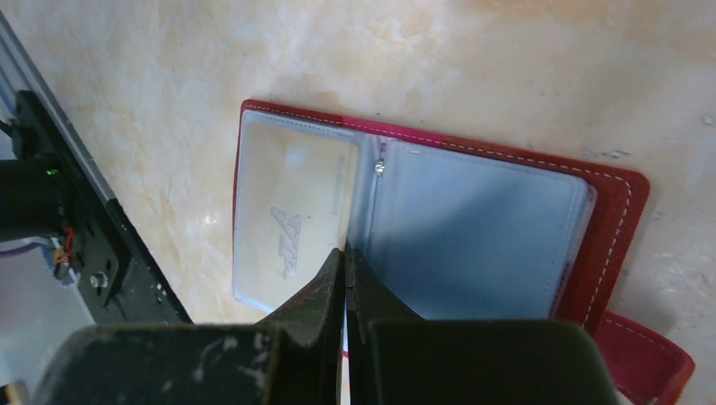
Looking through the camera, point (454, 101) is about 12 centimeters away.
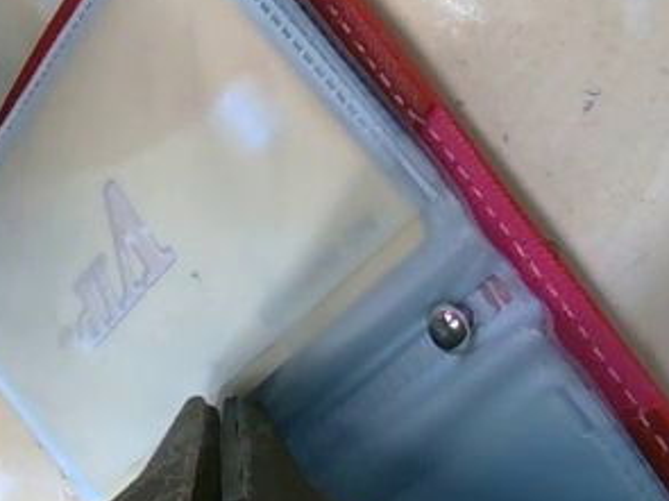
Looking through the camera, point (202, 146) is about 13 centimeters away.
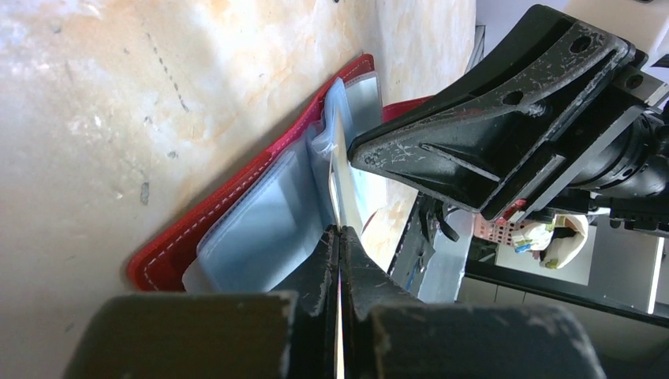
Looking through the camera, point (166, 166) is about 9 centimeters away.
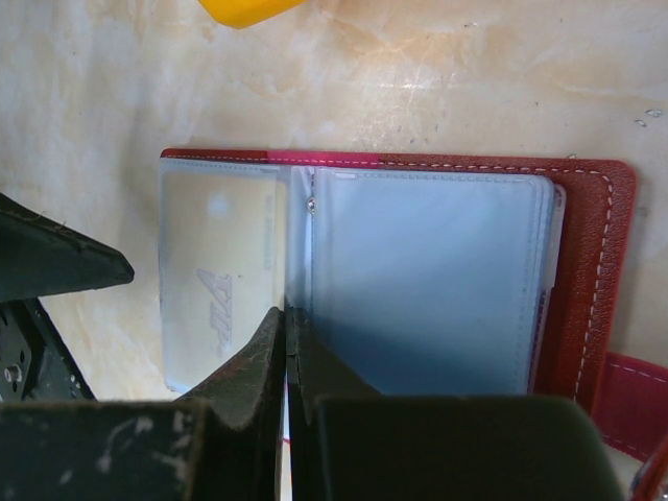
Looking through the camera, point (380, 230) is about 12 centimeters away.
